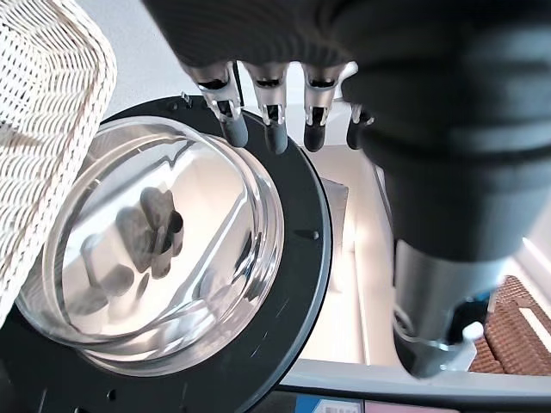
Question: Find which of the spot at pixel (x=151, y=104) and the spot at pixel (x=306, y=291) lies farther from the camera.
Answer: the spot at pixel (x=151, y=104)

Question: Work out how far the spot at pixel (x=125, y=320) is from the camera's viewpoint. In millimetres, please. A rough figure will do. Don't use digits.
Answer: two hundred sixty-nine millimetres

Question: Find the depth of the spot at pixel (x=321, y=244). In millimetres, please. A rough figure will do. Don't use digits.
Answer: two hundred ninety-seven millimetres

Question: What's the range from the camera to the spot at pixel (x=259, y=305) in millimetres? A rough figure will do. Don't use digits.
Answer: two hundred seventy-eight millimetres

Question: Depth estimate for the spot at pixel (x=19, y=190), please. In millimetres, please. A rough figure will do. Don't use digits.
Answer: two hundred forty-two millimetres

